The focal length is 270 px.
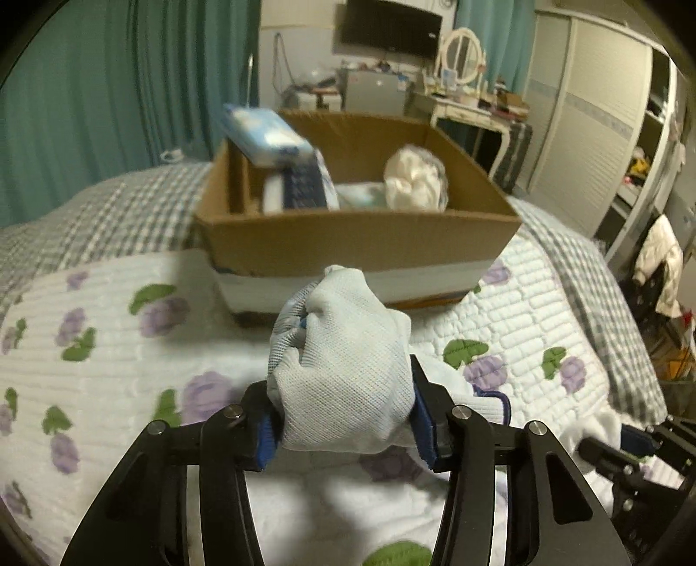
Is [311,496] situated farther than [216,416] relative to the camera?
Yes

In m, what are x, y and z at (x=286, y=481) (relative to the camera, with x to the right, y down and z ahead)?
(-0.033, 0.104, 0.119)

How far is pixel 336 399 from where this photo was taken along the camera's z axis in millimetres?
78

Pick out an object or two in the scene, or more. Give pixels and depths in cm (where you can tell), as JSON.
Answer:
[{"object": "cardboard box", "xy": [361, 240], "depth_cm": 14.4}, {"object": "wardrobe", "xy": [587, 131]}, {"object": "bunched white knit glove", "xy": [339, 362], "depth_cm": 8.2}, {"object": "blue tissue pack", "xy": [266, 131], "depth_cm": 16.0}]

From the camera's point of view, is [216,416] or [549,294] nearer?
[216,416]

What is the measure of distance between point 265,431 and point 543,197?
260.6 cm

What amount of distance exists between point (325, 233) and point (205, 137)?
2099 mm

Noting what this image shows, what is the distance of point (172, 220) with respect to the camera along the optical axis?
0.25 meters

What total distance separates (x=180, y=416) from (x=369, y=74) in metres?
1.76

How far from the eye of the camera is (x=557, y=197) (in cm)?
161.4

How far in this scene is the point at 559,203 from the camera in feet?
5.28

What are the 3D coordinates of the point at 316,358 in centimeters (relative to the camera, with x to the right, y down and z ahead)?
(-0.9, 2.1, 8.2)

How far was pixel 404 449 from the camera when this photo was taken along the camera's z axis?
5.75 inches

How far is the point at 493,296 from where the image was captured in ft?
0.82

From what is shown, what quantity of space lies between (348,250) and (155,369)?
161 millimetres

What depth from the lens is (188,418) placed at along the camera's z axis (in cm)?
13.2

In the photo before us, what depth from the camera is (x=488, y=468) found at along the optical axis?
0.161 feet

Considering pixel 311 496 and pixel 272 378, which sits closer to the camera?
pixel 272 378
